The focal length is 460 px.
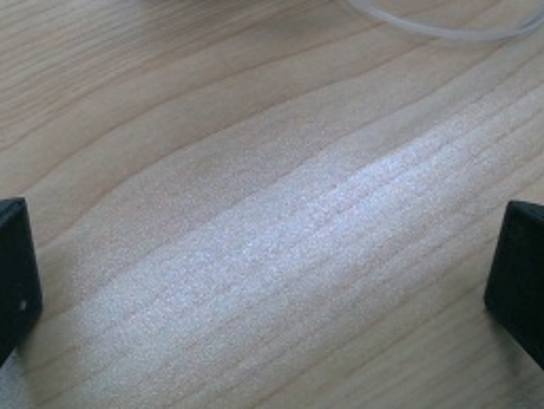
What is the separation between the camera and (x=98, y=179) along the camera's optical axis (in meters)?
0.11

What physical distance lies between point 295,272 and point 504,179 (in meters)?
0.06

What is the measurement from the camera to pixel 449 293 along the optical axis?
102 millimetres

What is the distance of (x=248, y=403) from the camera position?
0.291ft

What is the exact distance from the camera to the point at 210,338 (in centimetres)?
9.3

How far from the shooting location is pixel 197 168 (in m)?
0.11

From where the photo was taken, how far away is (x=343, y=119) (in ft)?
0.39

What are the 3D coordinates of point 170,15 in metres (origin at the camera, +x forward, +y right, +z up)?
(0.128, -0.028, 0.052)

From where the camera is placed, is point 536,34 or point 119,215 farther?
point 536,34

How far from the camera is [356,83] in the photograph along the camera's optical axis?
0.12 m

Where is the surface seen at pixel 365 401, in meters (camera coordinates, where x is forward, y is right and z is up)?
(0.091, 0.018, -0.039)

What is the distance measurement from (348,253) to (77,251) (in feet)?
0.20

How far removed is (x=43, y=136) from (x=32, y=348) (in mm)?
51

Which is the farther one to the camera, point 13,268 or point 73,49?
point 73,49

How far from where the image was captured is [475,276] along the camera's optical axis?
104mm

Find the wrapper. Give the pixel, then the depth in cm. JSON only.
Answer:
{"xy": [441, 18], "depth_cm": 13.6}

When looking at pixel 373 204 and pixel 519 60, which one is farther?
pixel 519 60

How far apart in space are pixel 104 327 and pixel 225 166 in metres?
0.05
